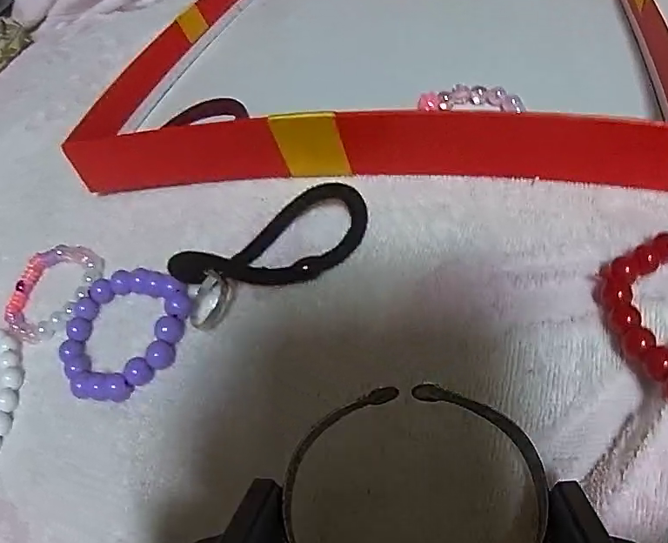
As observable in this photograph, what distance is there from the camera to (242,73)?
280 mm

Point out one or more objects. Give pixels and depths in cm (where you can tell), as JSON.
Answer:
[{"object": "dark hair tie", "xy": [218, 110]}, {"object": "pink beaded bracelet", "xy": [470, 97]}, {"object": "dark open metal bangle", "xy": [414, 510]}, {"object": "shallow red box", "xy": [487, 154], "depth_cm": 17.7}]

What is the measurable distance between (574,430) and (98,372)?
0.15m

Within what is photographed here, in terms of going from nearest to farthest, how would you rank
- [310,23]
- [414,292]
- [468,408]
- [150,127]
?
[468,408], [414,292], [150,127], [310,23]

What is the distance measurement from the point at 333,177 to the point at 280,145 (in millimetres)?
24

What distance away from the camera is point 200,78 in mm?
291

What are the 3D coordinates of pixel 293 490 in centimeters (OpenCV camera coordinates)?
(-1.2, 5.7, 13.2)

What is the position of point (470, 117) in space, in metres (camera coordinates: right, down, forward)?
(0.043, -0.051, 0.166)

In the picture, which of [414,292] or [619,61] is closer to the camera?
[414,292]

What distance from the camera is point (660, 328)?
13.2cm

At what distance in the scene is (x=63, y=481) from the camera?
6.18 inches

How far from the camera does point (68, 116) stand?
0.34 meters

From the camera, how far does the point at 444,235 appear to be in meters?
0.17

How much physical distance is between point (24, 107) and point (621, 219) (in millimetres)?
449

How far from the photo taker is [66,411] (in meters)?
0.17

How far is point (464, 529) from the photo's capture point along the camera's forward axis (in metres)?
0.11

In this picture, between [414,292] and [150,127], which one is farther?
[150,127]

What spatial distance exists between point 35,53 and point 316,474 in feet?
2.12
